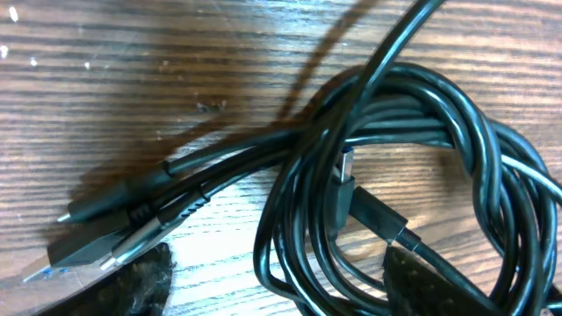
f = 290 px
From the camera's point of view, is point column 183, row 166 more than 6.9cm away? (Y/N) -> Y
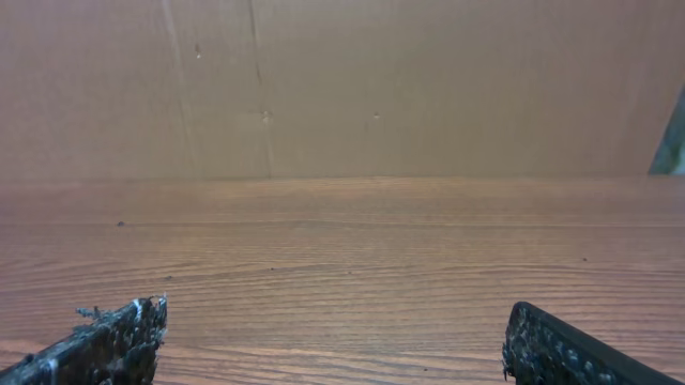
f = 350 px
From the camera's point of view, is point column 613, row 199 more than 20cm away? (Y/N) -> Y
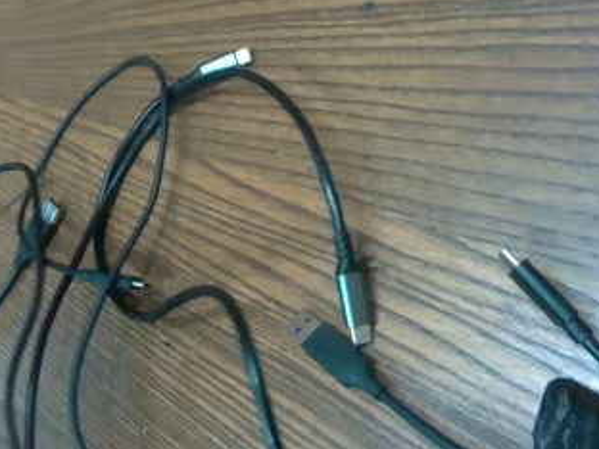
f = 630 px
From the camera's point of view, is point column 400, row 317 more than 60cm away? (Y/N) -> N
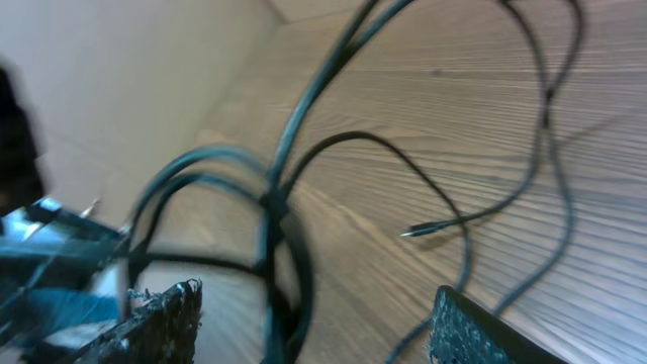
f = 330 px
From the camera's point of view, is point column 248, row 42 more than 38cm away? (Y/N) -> Y
